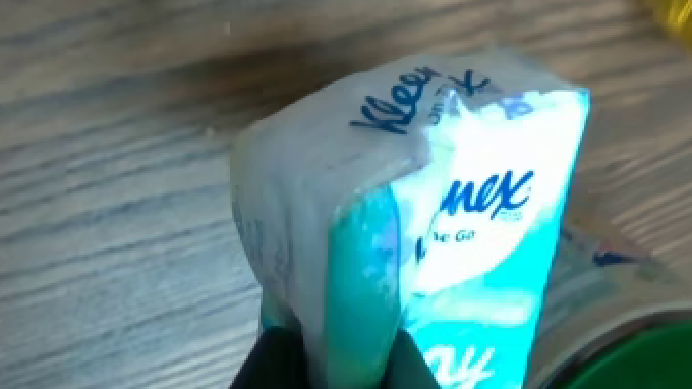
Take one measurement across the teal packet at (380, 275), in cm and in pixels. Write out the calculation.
Physical size: about 4.3 cm
Opposite edges: (266, 299), (557, 239)
Size in pixels = sqrt((557 - 266)^2 + (299 - 239)^2) = 297 px
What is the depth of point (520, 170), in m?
0.087
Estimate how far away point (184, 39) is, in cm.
14.5
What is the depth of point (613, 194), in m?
0.201
